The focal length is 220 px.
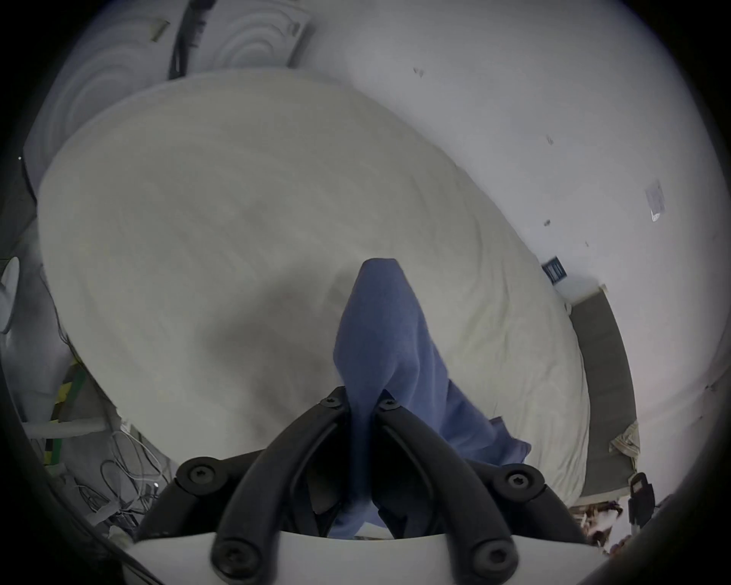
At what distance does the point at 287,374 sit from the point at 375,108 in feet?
3.04

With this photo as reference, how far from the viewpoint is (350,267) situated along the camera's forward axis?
24.8 cm

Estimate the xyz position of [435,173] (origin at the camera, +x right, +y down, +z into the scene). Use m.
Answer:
(0.208, -0.359, 0.560)

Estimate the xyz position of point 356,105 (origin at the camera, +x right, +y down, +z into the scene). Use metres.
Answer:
(-0.031, -0.635, 0.549)

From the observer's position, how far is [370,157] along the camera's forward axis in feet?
1.27

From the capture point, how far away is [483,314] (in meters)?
0.36

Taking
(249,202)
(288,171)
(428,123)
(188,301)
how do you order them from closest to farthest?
(188,301)
(249,202)
(288,171)
(428,123)

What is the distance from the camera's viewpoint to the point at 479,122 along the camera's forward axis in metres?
0.69

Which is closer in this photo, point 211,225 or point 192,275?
point 192,275

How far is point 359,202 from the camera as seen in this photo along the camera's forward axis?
0.31 m

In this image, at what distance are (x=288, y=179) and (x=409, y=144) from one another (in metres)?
0.51

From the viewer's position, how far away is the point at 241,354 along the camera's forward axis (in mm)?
155

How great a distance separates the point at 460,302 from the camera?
0.33 meters

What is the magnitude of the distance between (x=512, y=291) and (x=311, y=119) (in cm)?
64.2

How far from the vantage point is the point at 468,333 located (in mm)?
311

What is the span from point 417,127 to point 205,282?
1100 mm

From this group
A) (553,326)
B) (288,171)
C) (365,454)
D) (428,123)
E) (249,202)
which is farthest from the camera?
(428,123)

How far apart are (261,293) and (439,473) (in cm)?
18.8

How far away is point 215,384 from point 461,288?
1.191 ft

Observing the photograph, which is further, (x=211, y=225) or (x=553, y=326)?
(x=553, y=326)

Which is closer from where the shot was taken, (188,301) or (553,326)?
(188,301)

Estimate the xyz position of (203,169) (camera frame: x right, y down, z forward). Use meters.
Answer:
(-0.206, -0.157, 0.194)

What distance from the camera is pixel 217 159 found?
21.0cm
